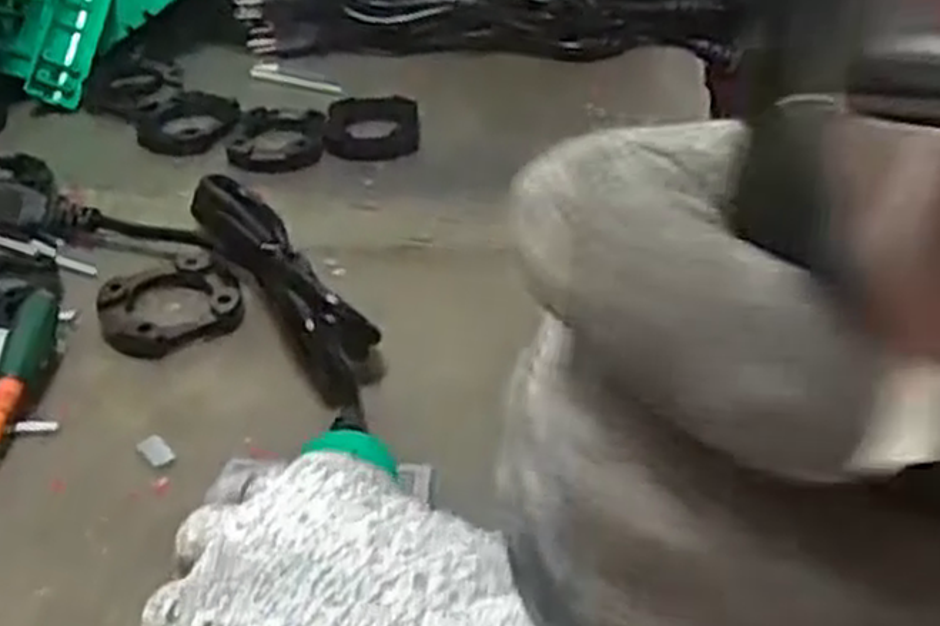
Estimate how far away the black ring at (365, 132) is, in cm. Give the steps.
Edges: (322, 128), (420, 128)
Actual size ≈ 5.3 cm
Size in the image = 420 − 322 = 98 px
Focal length ≈ 1100 px
Depth = focal length × actual size ÷ size in the image = 1100 × 5.3 ÷ 98 = 59.5 cm
